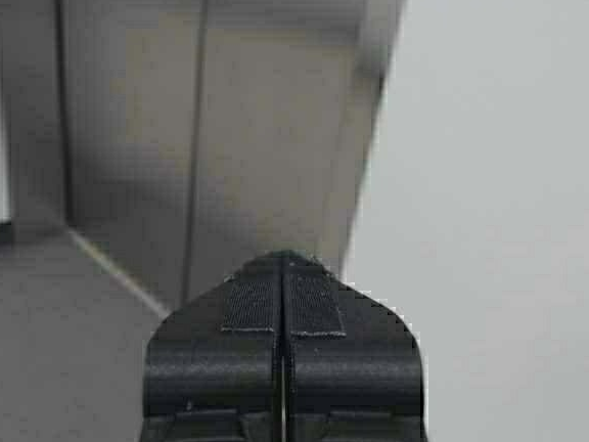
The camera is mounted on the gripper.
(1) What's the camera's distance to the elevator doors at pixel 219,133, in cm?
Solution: Depth: 136.0 cm.
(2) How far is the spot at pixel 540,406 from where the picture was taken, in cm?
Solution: The spot at pixel 540,406 sits about 74.2 cm away.
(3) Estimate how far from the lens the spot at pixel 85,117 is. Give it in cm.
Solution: I'd say 170.3 cm.
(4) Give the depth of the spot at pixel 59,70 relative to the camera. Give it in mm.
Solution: Estimated at 1717 mm.
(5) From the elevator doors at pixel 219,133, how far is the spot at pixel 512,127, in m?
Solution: ~0.787 m
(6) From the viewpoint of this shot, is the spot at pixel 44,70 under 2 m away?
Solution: yes
